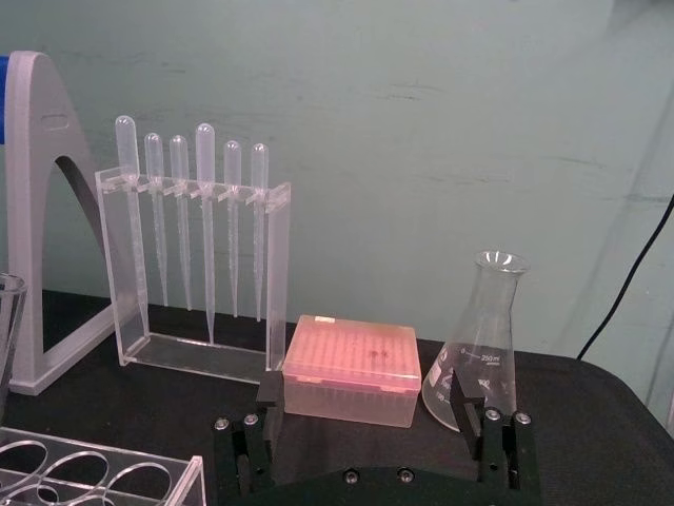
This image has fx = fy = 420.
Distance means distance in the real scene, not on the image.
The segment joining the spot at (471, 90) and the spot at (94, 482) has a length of 68.2 cm.
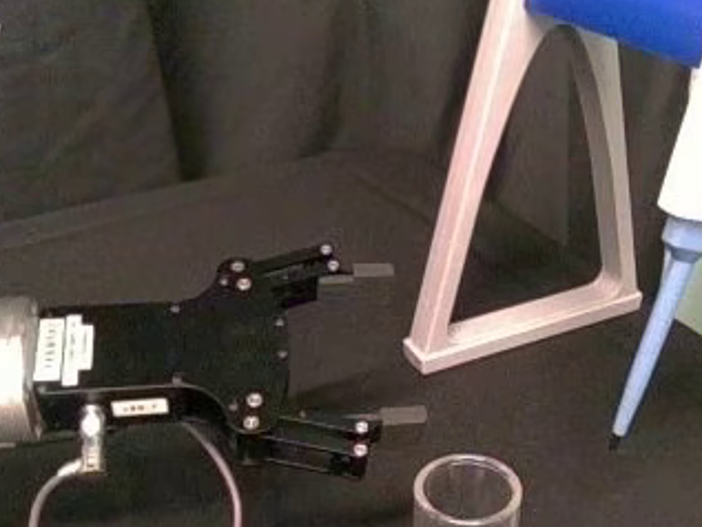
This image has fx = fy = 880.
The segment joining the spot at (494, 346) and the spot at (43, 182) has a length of 41.4 cm.
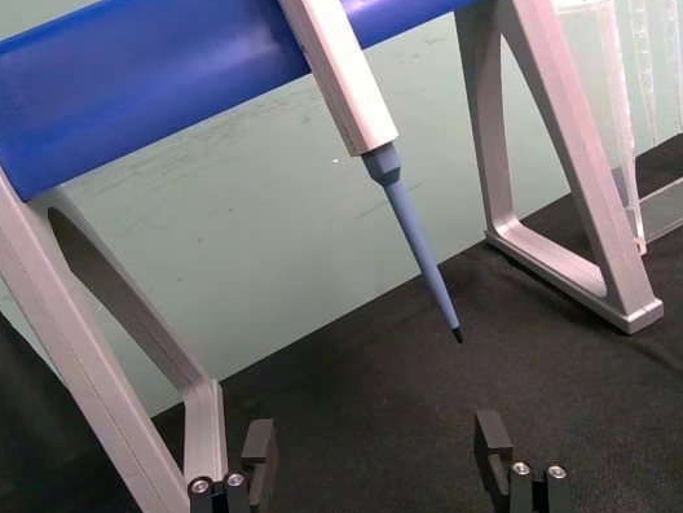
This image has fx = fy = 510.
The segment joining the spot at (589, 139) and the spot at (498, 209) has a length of 14.3 cm.
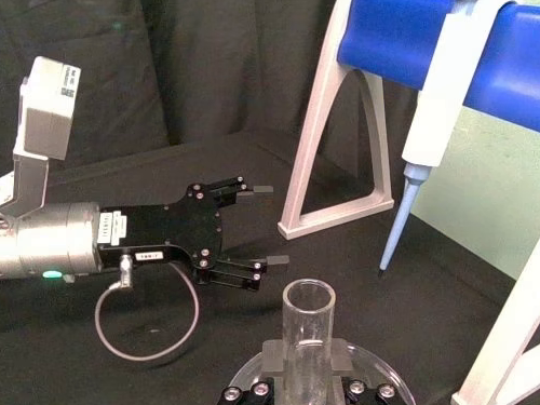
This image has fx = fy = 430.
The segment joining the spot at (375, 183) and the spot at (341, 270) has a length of 15.5 cm.
